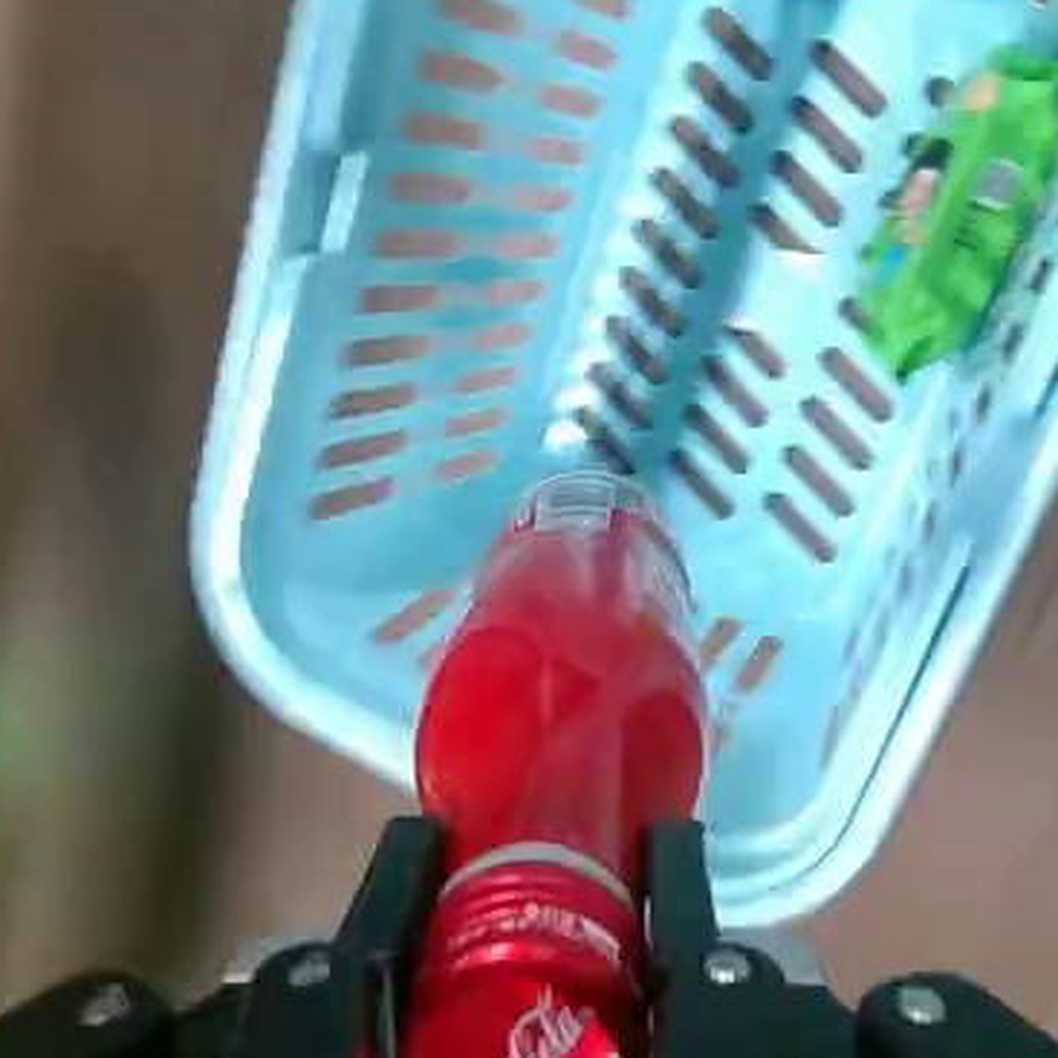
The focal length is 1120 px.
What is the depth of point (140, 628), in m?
0.635
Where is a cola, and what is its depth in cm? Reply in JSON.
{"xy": [553, 706], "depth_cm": 16.3}
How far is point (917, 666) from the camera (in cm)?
29.1
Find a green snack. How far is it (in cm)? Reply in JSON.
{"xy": [969, 186], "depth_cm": 38.2}
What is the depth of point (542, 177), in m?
0.429
